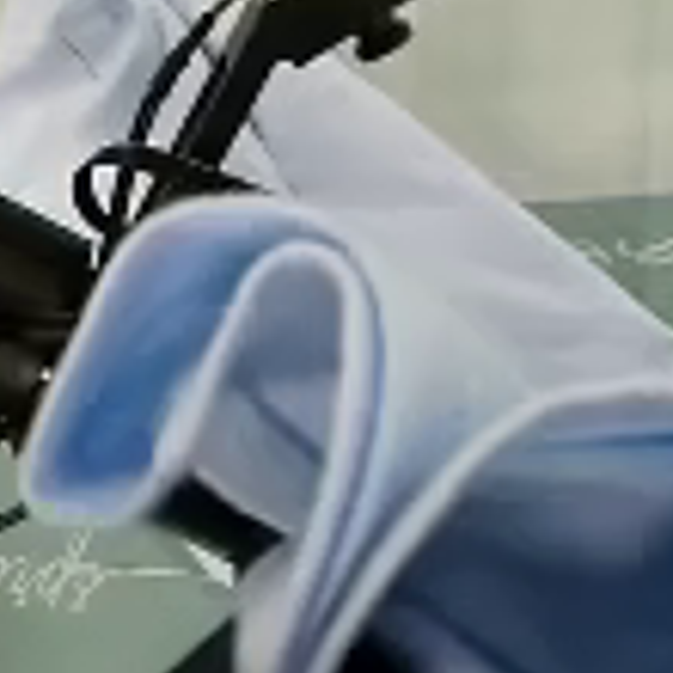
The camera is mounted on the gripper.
What's the camera's distance to pixel x=143, y=553? (in cm)

About 53.4 cm from the camera.

When you look at this photo, can you tell me which of the two, pixel x=547, y=21 or pixel x=15, y=58, is positioned farther away from the camera that took it?

Pixel x=15, y=58 is deeper.

How far is pixel x=547, y=21 from pixel x=657, y=125? (in cm)

Just about 5.6 cm.

